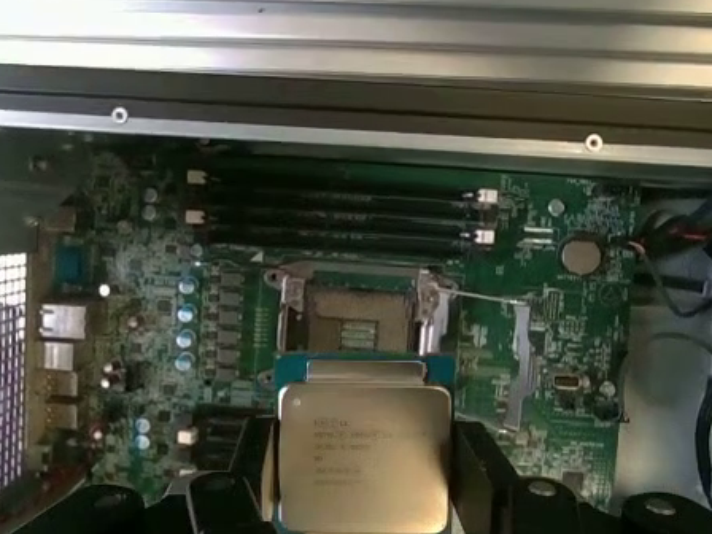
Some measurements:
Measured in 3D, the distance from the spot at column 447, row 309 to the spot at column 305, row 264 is 7.7 cm.
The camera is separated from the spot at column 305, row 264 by 33.4 cm.
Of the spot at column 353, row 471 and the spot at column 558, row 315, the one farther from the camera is the spot at column 558, row 315.
